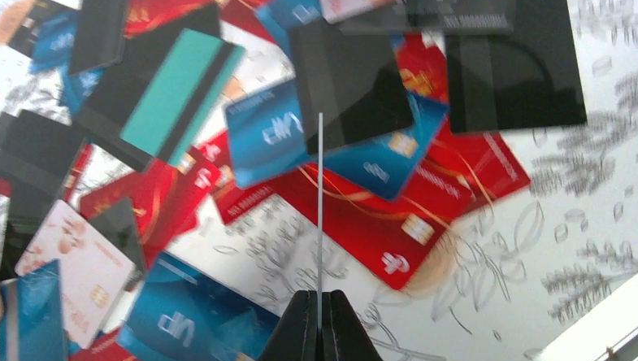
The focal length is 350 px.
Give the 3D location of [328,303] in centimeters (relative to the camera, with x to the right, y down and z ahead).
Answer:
(0.2, 3.0, 8.6)

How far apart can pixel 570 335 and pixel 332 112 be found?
5.32 inches

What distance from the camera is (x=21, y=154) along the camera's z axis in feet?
0.843

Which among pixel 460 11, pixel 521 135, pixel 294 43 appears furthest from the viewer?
pixel 294 43

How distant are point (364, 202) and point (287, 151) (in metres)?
0.049

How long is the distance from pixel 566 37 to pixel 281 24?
14.7 cm

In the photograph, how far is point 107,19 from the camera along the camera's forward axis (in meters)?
0.270

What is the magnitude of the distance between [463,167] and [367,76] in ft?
0.218

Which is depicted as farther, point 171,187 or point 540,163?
point 171,187

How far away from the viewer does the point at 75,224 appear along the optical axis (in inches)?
8.62

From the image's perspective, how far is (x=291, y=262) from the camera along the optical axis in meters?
0.170

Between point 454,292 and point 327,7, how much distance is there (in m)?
0.165

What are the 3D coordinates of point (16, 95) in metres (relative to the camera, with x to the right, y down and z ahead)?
(-0.248, -0.070, 0.283)

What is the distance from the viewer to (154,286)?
18.9 cm

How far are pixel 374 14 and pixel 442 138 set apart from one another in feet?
0.268

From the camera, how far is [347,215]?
16.5 centimetres

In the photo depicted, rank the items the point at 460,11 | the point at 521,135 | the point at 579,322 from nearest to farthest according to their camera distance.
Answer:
the point at 579,322 → the point at 521,135 → the point at 460,11

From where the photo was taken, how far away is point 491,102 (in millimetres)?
160

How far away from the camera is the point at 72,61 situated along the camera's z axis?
0.885 feet

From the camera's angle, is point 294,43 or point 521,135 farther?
point 294,43

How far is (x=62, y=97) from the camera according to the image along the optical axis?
10.29 inches

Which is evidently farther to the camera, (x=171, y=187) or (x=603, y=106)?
(x=171, y=187)

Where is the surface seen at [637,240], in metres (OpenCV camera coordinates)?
(0.118, 0.022, 0.130)
